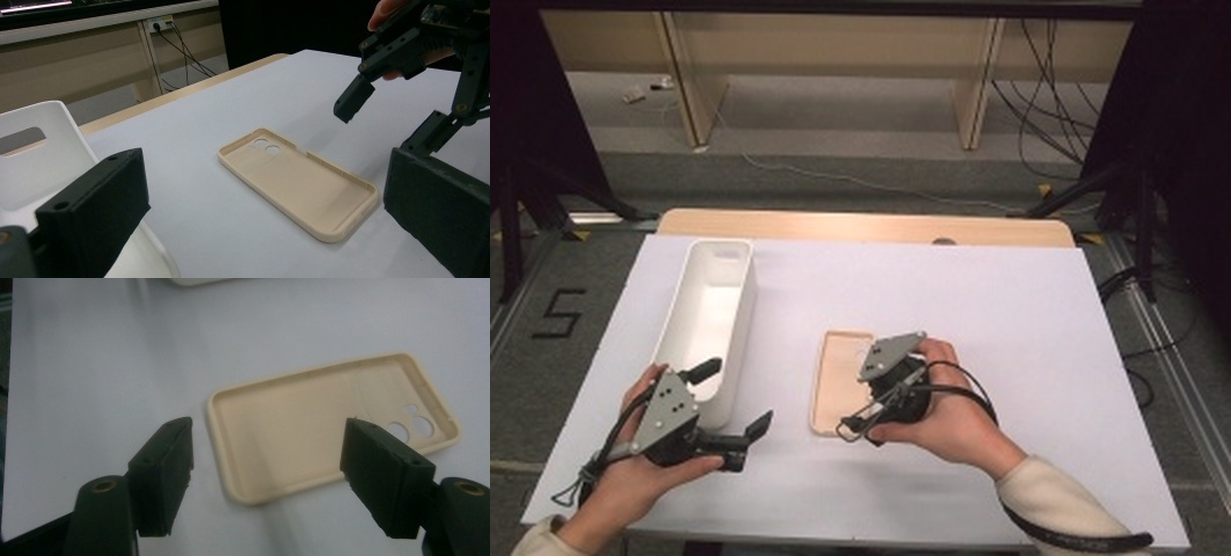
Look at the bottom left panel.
**Which one is more in the foreground, point (260, 502) or the case at (324, 422)?
Options: point (260, 502) | the case at (324, 422)**
point (260, 502)

**Which one is more in the foreground, point (52, 366) or point (453, 506)?
Options: point (453, 506) | point (52, 366)**
point (453, 506)

**Camera-to-point (321, 385) range?
Options: 34.8cm | 10.6cm | 19.3cm | 63.0cm**
19.3cm

**Can you tell how far point (333, 354) is from the camera?
Options: 20.5cm | 10.4cm**
20.5cm

**dist point (321, 385) to the case at (324, 422)?
Options: 3.0cm | 5.3cm | 1.7cm | 0.9cm**
3.0cm

**Give me the depth of point (455, 335).
Options: 21.9cm | 11.5cm | 41.5cm | 6.1cm**
21.9cm

